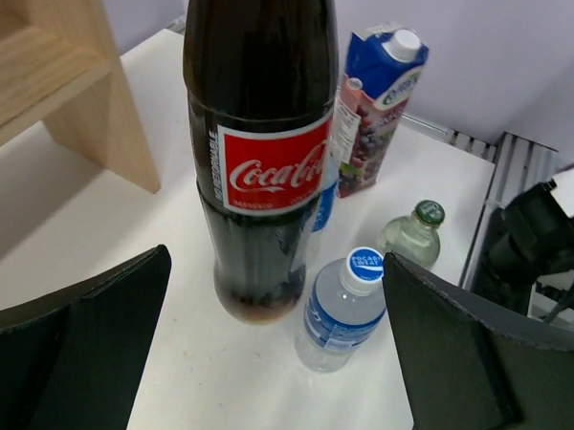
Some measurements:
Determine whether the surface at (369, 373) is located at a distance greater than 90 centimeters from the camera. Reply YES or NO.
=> NO
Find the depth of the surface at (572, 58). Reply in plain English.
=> It's about 53.7 centimeters away.
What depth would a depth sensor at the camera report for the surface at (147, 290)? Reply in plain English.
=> 12.9 centimeters from the camera.
